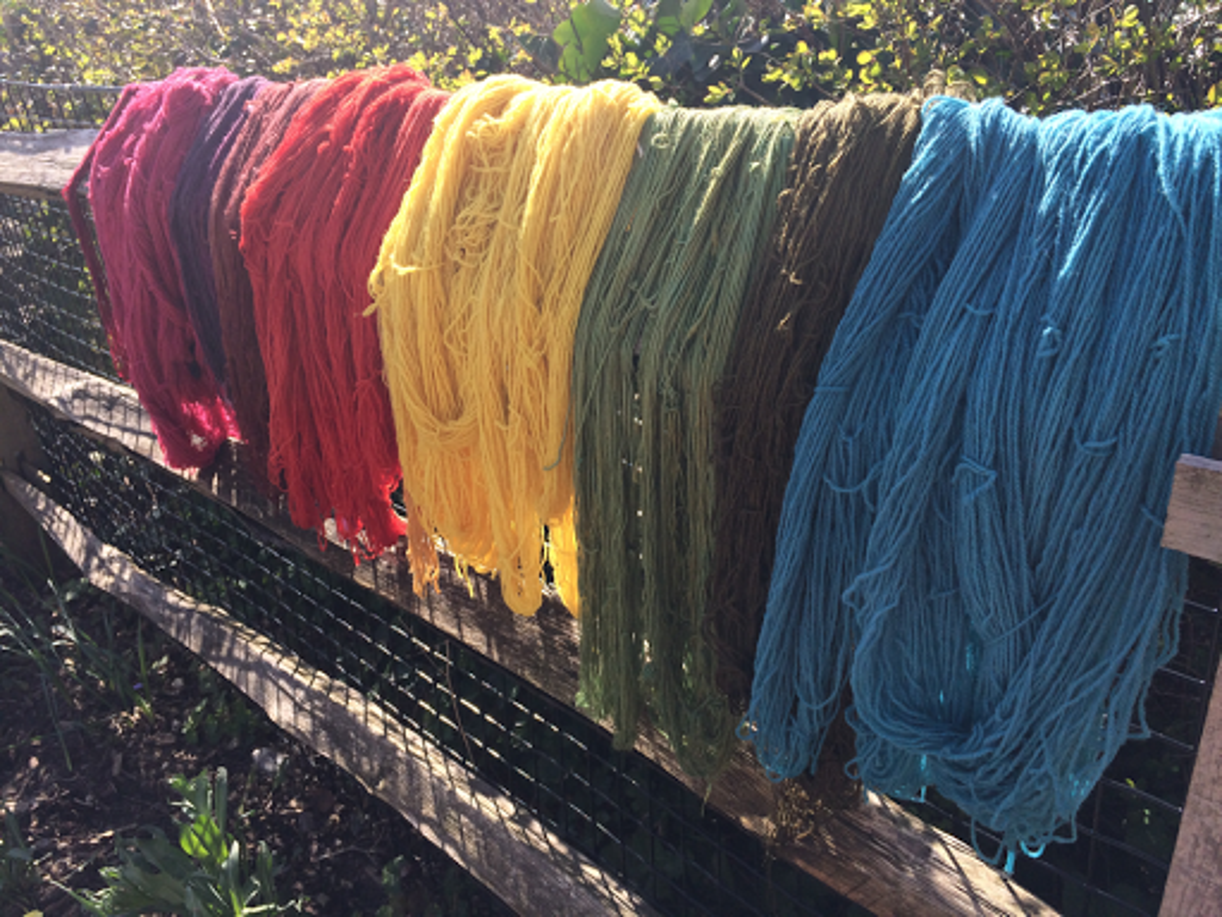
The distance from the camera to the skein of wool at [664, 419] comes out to 1.3 metres.
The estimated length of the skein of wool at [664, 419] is 0.7 metres.
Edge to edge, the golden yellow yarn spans 0.2 metres.
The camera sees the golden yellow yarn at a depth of 1.4 metres.
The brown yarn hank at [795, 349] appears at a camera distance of 1.2 metres.
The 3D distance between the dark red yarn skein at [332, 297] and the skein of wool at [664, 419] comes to 0.5 metres.
